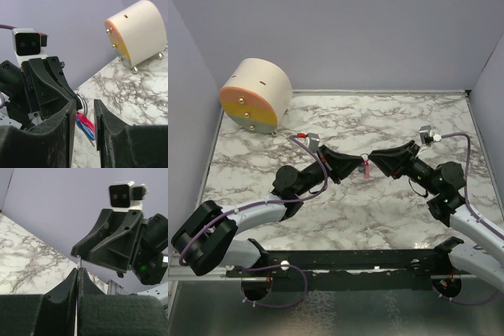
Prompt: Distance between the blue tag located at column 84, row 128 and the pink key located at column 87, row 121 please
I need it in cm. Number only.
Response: 1.2

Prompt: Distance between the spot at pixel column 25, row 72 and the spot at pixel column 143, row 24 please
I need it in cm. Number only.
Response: 46.3

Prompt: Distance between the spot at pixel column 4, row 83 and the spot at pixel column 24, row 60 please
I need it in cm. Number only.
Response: 8.0

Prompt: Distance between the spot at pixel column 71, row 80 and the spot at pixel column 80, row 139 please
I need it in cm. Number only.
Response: 40.4

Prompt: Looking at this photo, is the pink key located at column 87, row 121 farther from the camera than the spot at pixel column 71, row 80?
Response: no

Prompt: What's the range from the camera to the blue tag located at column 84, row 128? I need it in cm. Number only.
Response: 16.8

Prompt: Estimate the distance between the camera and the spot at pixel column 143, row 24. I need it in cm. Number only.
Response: 49.9

